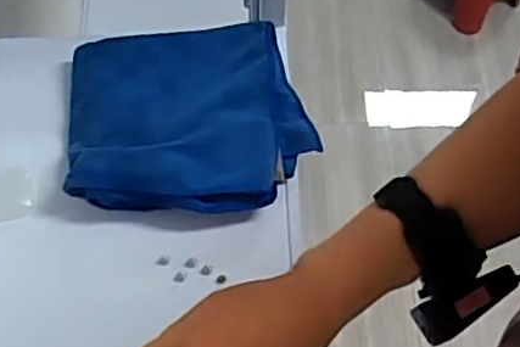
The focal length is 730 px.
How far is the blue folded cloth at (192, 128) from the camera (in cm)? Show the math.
Opposite edges: (67, 130), (317, 130)
Real size ~ 21.6 cm
Size in pixels = 317 - 67 = 250 px
Distance = focal length * real size / size in pixels = 730 * 21.6 / 250 = 63.1 cm
